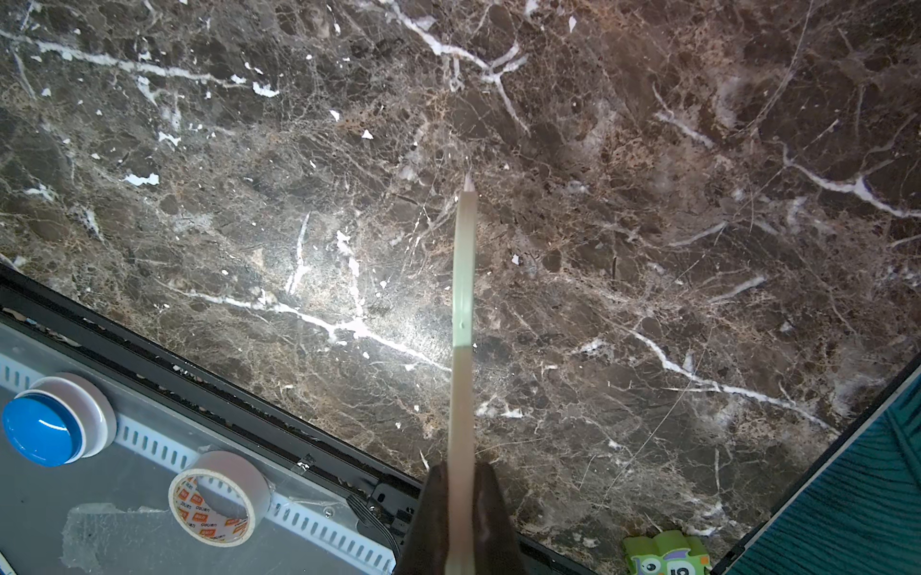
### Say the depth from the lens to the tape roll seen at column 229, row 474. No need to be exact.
Roughly 31 cm.

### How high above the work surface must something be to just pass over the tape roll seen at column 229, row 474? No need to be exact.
It reaches 3 cm.

